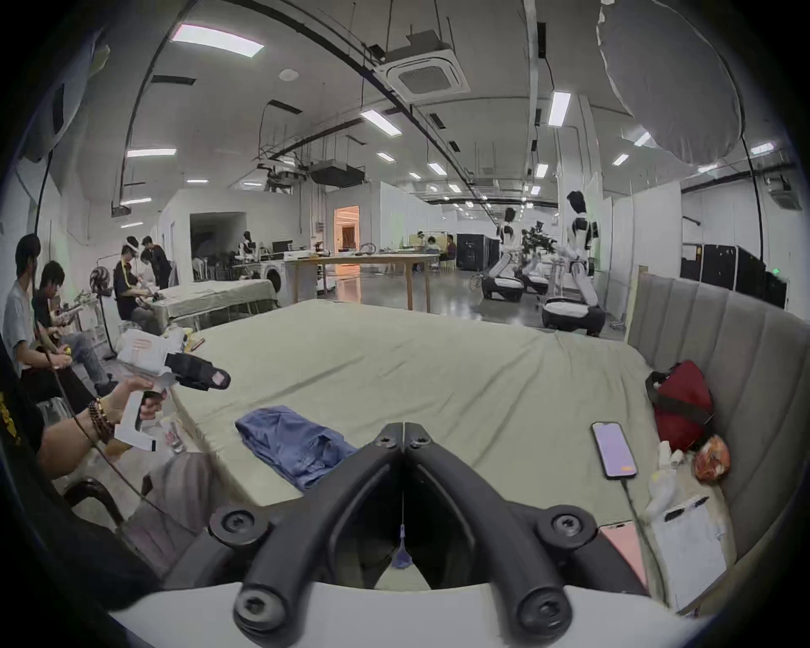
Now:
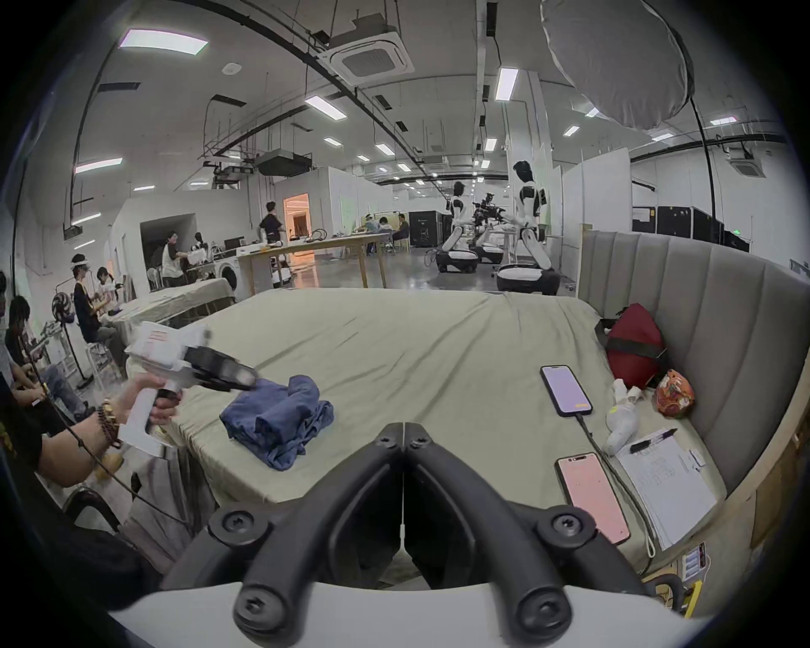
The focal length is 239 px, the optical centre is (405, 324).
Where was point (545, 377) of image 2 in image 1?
[595, 435]
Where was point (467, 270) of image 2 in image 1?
[512, 299]
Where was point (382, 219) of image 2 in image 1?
[431, 239]
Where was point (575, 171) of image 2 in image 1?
[625, 203]
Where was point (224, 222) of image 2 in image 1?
[274, 225]
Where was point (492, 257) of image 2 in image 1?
[537, 287]
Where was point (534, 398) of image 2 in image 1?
[583, 458]
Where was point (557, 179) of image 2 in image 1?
[608, 210]
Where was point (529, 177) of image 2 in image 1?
[582, 208]
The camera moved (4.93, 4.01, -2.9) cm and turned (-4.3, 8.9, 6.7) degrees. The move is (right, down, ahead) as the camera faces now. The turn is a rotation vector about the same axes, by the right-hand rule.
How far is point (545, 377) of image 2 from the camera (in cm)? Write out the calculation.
Match in image 1: (595, 435)
Lens distortion: too large to triangulate
Depth by eye ≈ 46.6 cm
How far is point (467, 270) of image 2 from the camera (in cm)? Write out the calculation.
Match in image 1: (512, 299)
Lens distortion: small
Corrected for the turn = (512, 299) rotated by (4.3, -8.9, -6.7) degrees = (467, 273)
Disparity in y = 273 − 270 = 3 px, too small to triangulate
Depth by eye ≈ 384.9 cm
